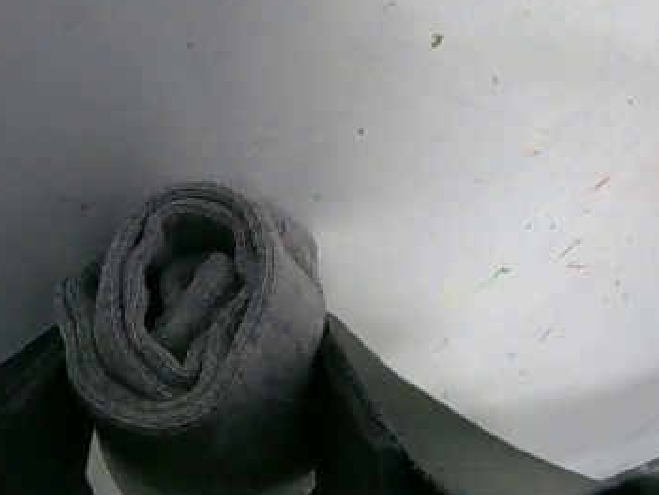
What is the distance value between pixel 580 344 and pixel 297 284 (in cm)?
22.7

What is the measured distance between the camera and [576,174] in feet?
0.711

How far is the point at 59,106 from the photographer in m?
0.108

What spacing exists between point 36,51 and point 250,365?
56 mm

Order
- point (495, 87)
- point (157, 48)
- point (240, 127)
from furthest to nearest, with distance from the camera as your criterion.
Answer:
point (495, 87) > point (240, 127) > point (157, 48)

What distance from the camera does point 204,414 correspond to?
0.361 ft

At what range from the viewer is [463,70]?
15.7 cm

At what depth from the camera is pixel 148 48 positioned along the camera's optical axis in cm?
11.0

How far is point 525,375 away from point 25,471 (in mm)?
245

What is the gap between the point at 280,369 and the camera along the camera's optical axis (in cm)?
12.0

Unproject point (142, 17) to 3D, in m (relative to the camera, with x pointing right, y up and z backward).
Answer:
(-0.028, 0.034, -0.106)

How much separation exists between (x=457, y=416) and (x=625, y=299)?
23.8 centimetres

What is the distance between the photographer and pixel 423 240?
19.4 cm

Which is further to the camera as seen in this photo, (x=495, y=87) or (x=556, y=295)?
(x=556, y=295)

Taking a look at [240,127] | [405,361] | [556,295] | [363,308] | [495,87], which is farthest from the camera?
[556,295]

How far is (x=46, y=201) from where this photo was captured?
11.8cm

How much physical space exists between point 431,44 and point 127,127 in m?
0.063

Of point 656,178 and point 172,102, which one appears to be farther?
point 656,178

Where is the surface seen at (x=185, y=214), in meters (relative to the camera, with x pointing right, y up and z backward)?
(-0.024, 0.006, -0.122)

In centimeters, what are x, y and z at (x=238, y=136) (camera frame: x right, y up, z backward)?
(-1.7, 2.0, -13.4)

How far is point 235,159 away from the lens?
0.137 meters

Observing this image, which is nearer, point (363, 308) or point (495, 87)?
point (495, 87)

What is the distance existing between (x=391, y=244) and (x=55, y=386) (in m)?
0.099
